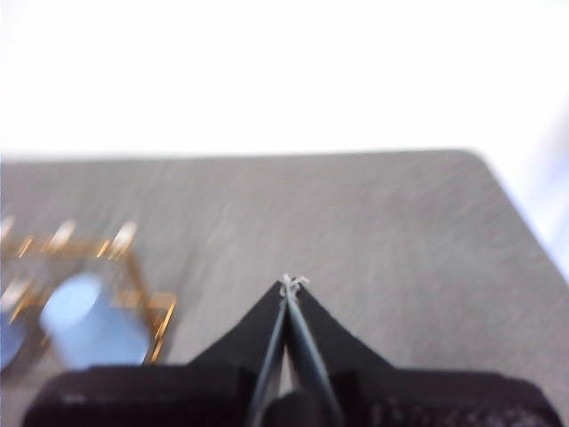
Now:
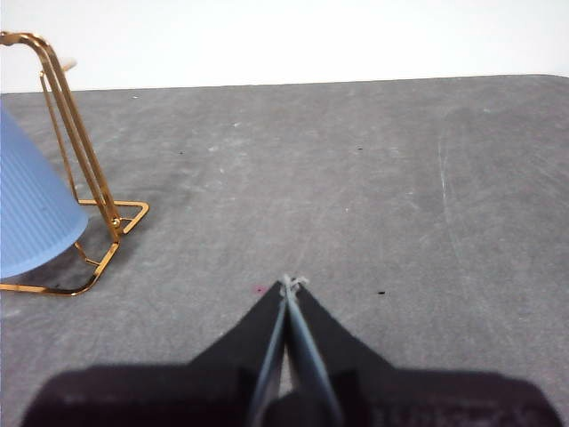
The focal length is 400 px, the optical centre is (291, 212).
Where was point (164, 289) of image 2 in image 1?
hidden
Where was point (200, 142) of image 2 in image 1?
[199, 234]
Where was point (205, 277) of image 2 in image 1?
hidden
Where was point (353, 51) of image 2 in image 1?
[315, 132]
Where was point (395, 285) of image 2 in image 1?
hidden
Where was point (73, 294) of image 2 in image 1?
hidden
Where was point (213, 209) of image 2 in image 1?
[218, 308]
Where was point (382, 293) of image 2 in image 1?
hidden
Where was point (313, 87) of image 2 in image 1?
[283, 161]
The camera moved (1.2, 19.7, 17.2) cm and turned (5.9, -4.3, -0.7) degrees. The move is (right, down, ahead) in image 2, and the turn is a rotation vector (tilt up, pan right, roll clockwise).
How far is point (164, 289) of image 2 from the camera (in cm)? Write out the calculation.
Same point in image 1: hidden, so can't triangulate
Estimated depth ≈ 30.0 cm
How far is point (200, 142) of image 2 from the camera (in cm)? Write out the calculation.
Same point in image 1: (199, 234)
Lens distortion: small
Without the rotation = (199, 234) rotated by (-5.9, 4.3, 0.7) degrees = (229, 274)
Shift in y = 274 − 142 = 132 px
Pixels from centre = 274 − 212 = 62 px
Depth = (focal length × move down − pixels from centre × move ahead) / shift = (400 × 19.7 − 62 × 17.2) / 132 = (7880 − 1066.4) / 132 = 6813.6 / 132 = 51.6 cm
